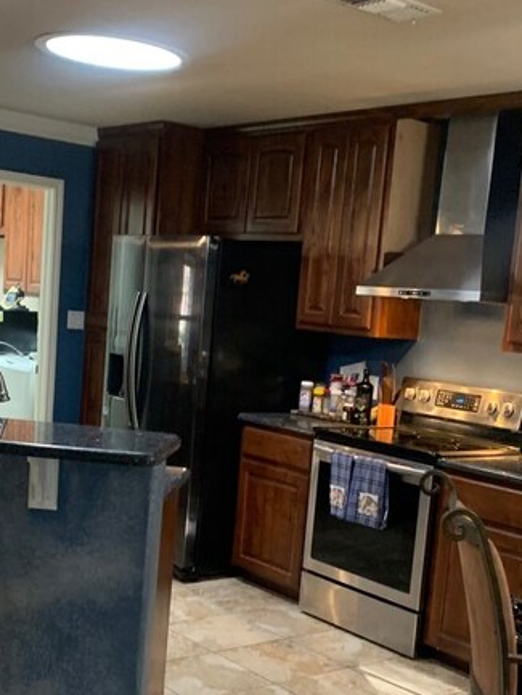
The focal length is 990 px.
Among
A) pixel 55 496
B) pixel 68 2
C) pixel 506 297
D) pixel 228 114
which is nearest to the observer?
pixel 55 496

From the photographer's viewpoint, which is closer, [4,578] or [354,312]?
[4,578]

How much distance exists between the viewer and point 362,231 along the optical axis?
4.76 metres

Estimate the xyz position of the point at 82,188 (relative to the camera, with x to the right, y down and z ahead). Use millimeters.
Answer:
(-1074, -946, 6098)

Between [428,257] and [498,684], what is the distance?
8.95 feet

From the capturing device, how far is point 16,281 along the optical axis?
7.02 metres

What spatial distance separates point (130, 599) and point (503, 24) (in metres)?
2.14

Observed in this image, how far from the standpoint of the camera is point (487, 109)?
4.36 m

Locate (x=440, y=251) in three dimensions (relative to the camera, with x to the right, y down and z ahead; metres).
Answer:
(0.79, -0.41, 4.39)

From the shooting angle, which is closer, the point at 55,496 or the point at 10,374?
the point at 55,496

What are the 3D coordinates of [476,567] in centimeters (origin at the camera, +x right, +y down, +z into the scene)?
(43, 44, 196)

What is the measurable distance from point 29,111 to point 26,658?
152 inches

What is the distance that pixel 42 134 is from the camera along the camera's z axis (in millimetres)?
5896

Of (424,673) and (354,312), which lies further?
(354,312)

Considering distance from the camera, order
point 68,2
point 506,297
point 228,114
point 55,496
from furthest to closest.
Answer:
point 228,114 → point 506,297 → point 68,2 → point 55,496

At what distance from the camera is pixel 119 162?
589 cm

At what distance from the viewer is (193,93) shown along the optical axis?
15.6ft

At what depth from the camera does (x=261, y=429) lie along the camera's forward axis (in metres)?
4.83

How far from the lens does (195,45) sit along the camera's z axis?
3856mm

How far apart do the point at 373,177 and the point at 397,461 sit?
4.70 feet

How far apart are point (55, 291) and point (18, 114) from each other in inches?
39.9

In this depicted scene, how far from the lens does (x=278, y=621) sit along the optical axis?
14.3 feet

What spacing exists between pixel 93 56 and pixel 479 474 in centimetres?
230
